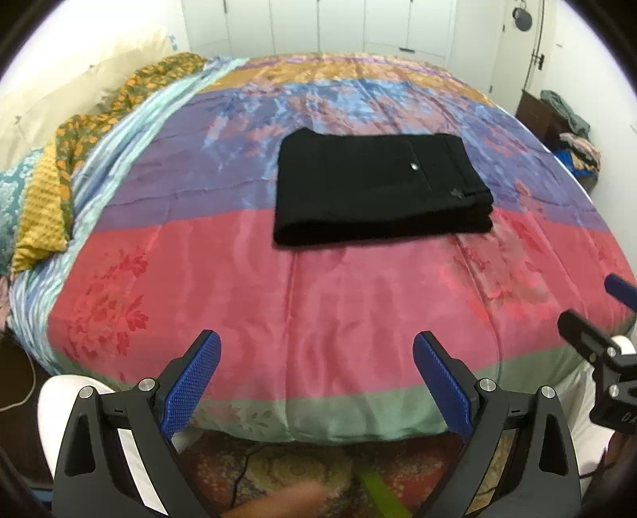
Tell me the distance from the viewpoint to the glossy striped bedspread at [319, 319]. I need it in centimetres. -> 23.0
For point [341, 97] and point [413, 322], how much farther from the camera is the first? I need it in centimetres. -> 34.2
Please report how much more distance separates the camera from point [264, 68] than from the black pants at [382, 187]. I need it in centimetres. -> 55.0
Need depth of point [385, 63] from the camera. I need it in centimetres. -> 90.9
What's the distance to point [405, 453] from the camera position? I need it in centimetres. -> 48.6
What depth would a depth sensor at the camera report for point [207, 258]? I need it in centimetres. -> 28.0
